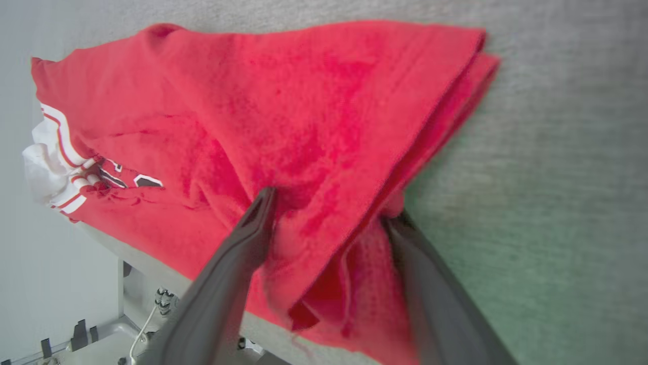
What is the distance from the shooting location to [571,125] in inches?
2.56

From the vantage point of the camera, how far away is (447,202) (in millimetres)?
83

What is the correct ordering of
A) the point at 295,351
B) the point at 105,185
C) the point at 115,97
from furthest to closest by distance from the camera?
the point at 105,185, the point at 115,97, the point at 295,351

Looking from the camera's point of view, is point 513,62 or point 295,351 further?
point 295,351

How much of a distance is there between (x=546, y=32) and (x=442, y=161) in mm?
44

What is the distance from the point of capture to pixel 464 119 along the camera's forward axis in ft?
0.25

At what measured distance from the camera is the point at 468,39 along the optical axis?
0.07 meters

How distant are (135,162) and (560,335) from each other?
0.736ft

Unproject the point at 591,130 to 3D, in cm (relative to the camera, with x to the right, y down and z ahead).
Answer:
(7.2, -1.3, 6.3)

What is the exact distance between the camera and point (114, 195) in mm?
209

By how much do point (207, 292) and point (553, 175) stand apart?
0.10 m

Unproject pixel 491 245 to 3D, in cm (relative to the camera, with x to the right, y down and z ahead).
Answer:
(5.4, 2.1, 7.8)

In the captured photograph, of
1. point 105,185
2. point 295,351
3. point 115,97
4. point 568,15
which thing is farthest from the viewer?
point 105,185

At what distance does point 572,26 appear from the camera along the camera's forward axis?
0.204 feet

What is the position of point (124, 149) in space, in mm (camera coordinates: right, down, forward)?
(-136, -21, 167)

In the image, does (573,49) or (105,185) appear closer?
(573,49)

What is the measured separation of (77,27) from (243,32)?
220 millimetres

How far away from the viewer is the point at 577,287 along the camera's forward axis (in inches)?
2.68

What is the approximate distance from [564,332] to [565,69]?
0.254ft

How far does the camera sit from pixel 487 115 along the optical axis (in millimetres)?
75

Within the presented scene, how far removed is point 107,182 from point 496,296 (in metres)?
0.29

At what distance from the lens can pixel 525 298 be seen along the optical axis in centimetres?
7.5

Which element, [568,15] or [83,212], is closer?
[568,15]
